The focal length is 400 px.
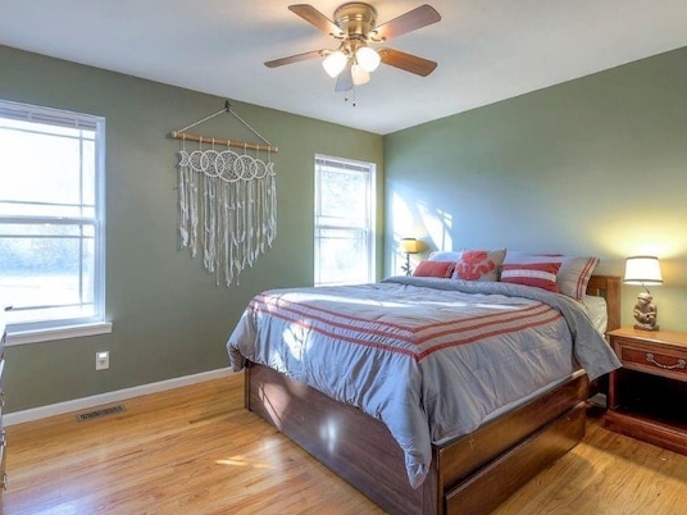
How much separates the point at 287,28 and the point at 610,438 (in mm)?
2948

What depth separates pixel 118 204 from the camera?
2.81 metres

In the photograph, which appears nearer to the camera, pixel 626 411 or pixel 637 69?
pixel 637 69

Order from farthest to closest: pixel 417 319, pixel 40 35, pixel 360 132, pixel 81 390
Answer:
pixel 360 132 > pixel 81 390 > pixel 40 35 > pixel 417 319

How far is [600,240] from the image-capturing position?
2573 millimetres

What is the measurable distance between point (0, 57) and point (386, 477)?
128 inches

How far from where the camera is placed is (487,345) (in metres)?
1.76

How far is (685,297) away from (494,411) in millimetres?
874

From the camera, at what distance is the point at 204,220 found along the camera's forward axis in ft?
10.6

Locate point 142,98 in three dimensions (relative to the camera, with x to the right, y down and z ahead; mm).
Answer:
(-1533, -1220, 2891)

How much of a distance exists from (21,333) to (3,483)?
45.6 inches

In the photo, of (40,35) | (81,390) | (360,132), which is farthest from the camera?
(360,132)

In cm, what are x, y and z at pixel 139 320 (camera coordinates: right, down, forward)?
(-155, 48, 295)

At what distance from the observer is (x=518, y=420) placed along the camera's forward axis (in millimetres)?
1890

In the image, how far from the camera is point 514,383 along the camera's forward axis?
1.82 m

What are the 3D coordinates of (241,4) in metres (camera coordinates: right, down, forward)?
(-0.52, -1.30, 1.95)

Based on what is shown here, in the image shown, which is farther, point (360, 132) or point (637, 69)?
point (360, 132)

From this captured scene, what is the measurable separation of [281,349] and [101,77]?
7.61 feet

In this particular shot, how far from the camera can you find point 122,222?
284 centimetres

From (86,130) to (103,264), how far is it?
97cm

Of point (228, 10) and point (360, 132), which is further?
point (360, 132)

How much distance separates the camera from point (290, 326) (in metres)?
2.22

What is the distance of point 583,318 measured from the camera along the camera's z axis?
7.56 feet
